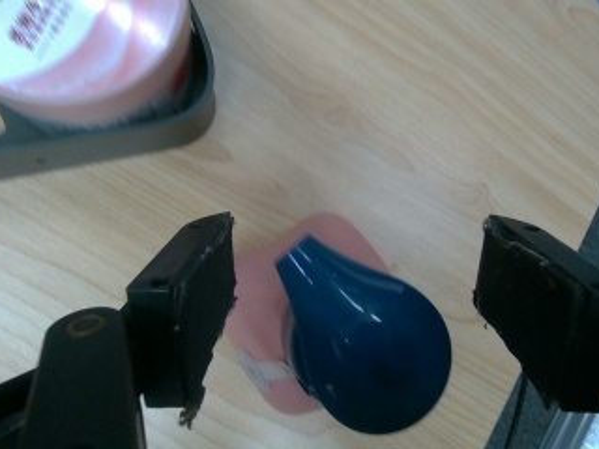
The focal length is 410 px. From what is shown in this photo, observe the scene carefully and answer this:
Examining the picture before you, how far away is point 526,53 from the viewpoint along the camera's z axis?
276 millimetres

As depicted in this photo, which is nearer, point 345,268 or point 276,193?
point 345,268

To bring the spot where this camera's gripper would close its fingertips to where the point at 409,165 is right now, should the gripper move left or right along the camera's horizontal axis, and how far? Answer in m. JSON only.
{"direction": "right", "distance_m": 0.055}

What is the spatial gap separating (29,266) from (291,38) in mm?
191

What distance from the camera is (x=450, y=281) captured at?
251 millimetres

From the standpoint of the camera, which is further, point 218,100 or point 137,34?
point 218,100

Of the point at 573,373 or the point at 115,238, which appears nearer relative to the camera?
the point at 573,373

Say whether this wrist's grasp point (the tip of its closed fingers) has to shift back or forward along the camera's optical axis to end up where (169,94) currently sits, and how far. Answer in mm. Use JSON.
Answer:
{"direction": "forward", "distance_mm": 74}

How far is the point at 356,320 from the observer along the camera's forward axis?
8.5 cm

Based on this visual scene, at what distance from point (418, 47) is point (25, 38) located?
21.3 centimetres

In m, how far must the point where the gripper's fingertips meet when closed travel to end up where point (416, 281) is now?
0.150

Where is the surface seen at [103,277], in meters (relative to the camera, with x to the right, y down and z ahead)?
(-0.102, 0.028, 0.215)

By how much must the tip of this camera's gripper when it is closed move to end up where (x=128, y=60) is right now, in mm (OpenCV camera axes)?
(-78, -70, 44)

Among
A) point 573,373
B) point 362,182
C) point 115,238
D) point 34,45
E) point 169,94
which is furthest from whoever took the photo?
point 362,182

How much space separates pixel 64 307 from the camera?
0.211m

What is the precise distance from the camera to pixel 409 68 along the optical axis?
0.258m

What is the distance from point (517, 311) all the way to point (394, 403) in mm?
33

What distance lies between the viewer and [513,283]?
85 mm

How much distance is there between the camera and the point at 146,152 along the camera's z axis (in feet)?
0.720

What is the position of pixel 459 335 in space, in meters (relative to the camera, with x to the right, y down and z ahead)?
(0.100, 0.070, 0.250)

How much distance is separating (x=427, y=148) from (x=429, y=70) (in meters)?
0.052

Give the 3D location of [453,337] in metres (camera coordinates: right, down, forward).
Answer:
(0.096, 0.070, 0.249)

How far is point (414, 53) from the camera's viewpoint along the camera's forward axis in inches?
10.20

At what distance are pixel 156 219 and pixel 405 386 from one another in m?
0.173

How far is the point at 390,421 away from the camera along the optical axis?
87mm

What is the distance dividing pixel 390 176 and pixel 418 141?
0.031 m

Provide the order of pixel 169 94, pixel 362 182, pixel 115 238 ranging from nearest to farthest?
1. pixel 169 94
2. pixel 115 238
3. pixel 362 182
